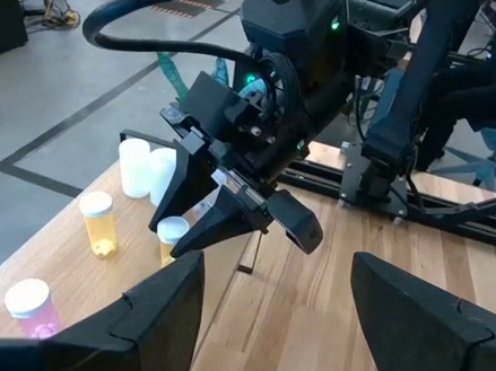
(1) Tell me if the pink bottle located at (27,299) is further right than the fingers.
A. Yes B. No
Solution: B
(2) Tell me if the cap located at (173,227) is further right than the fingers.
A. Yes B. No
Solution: B
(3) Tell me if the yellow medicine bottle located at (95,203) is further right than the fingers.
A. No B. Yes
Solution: A
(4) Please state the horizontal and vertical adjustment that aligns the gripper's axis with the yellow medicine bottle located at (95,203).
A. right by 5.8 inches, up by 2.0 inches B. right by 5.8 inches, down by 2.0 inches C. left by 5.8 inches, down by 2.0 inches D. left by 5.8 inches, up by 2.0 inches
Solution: C
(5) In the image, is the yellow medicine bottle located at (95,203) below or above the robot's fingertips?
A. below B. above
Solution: B
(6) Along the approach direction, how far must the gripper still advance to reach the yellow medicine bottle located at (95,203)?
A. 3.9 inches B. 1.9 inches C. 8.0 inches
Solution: C
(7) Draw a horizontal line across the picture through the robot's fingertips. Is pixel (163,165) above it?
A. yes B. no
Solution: A
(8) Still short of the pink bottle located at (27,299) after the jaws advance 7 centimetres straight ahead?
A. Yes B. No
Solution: A
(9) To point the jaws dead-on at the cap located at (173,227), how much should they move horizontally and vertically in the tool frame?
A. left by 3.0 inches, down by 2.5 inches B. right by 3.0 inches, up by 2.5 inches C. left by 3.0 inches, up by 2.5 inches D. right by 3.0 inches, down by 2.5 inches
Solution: A
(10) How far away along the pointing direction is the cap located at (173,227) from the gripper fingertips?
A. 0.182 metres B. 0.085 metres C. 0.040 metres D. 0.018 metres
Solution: A
